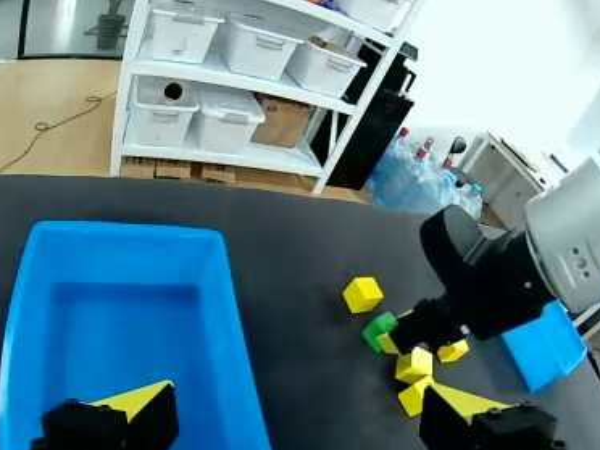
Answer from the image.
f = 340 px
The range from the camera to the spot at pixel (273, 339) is 31.8 centimeters.
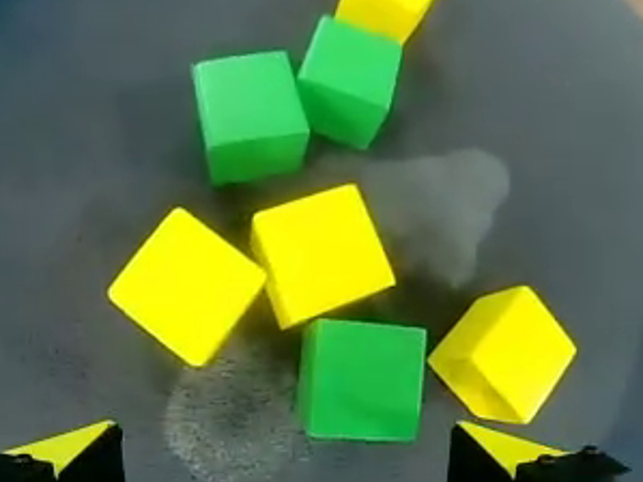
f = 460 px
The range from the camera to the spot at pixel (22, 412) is 11.4 centimeters.
